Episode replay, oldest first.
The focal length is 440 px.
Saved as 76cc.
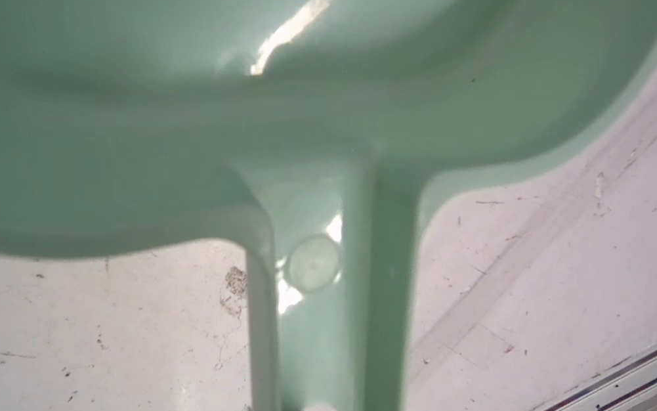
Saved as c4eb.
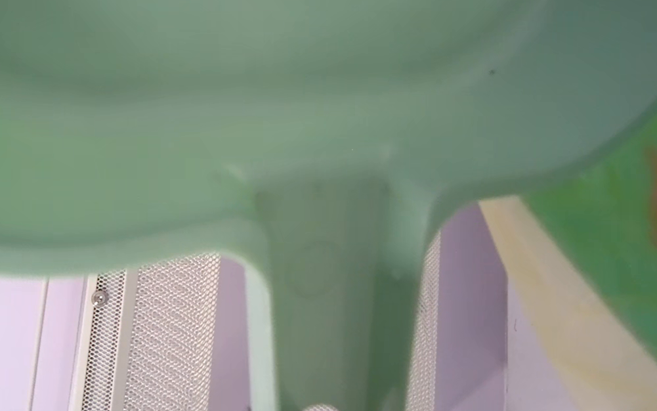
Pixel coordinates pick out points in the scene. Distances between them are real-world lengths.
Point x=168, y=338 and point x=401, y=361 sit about 0.23 m from each other.
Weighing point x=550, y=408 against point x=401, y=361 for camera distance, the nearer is point x=401, y=361.
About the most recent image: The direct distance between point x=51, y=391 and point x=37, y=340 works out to 0.04 m.
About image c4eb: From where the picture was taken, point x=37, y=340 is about 0.35 m away.
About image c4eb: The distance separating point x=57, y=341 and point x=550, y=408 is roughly 0.43 m.
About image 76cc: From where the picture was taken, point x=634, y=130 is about 0.18 m away.
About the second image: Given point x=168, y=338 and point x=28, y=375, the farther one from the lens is point x=28, y=375.
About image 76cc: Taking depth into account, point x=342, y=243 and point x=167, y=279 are 0.10 m apart.
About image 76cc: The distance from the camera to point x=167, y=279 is 0.16 m.
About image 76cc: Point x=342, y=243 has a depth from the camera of 0.08 m.
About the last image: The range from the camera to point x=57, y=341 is 0.35 m.
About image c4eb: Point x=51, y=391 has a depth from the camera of 0.35 m.
